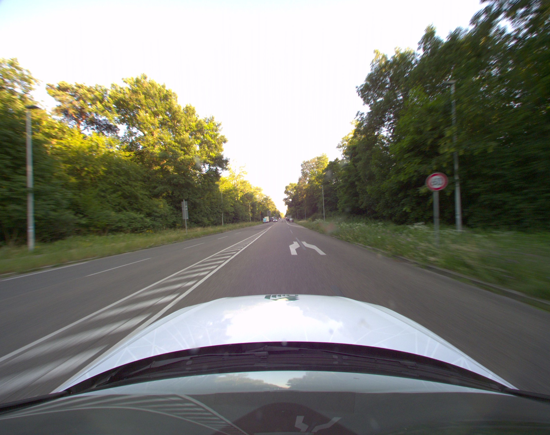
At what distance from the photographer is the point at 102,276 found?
6549 mm

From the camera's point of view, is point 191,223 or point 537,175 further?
point 191,223

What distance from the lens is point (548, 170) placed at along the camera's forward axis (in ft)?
27.6

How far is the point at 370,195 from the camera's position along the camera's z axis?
78.2ft

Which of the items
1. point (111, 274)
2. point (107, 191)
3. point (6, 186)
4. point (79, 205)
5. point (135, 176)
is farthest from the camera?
point (135, 176)

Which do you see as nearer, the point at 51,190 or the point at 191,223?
the point at 51,190

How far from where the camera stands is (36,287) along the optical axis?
5.86 metres

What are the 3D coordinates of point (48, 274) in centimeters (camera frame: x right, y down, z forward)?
(-859, 215, 767)

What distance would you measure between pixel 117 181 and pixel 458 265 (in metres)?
28.1

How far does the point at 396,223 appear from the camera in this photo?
64.1 ft

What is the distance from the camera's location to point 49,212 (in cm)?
1305

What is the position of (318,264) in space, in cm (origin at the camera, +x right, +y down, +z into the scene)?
(136, 162, 706)

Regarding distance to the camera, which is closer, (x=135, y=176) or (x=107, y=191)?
(x=107, y=191)

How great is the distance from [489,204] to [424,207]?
13.9ft

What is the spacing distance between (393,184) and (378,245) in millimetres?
7580

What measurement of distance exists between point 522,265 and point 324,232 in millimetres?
16676

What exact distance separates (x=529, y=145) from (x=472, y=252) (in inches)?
341

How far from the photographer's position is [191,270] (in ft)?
21.5

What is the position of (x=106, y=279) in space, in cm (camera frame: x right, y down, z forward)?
(-515, 186, 615)

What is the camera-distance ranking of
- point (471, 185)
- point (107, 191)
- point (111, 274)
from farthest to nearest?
1. point (107, 191)
2. point (471, 185)
3. point (111, 274)

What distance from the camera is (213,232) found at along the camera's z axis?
2747 centimetres

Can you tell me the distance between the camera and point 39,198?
13.4 meters

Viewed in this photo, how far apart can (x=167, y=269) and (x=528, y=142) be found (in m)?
16.7
